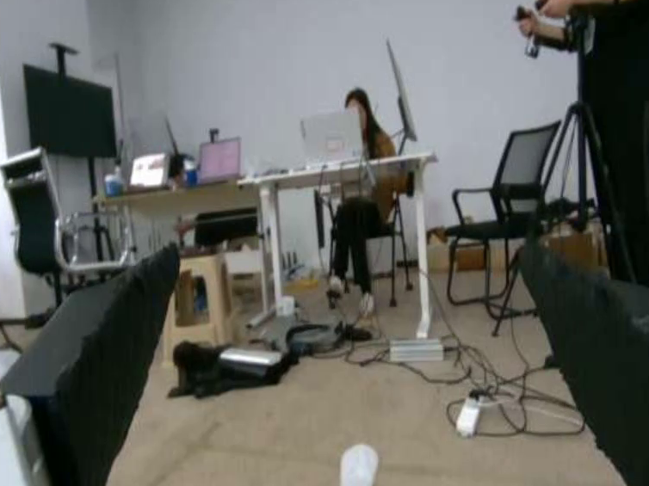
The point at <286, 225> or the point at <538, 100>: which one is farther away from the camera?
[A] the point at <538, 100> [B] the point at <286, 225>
B
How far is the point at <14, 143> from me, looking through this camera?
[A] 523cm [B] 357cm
B
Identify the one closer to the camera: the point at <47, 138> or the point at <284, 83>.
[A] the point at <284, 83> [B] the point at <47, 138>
B
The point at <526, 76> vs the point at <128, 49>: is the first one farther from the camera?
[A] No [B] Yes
A
